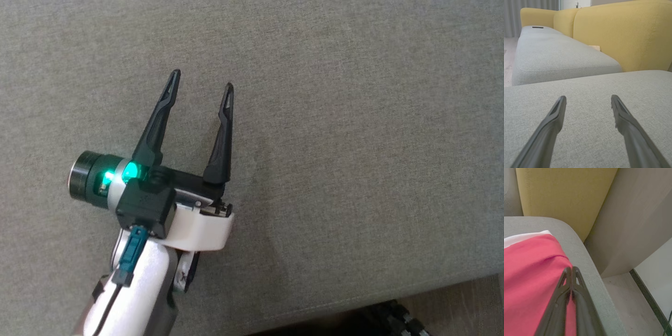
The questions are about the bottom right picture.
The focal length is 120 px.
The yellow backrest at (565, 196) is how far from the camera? 0.368 metres
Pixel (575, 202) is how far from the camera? 0.402 metres
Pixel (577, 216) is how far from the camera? 0.450 metres
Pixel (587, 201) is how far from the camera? 0.420 metres
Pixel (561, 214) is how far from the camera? 0.415 metres
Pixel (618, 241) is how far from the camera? 0.486 metres
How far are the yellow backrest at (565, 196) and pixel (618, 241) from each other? 0.263 metres
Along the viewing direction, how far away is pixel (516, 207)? 0.417 metres
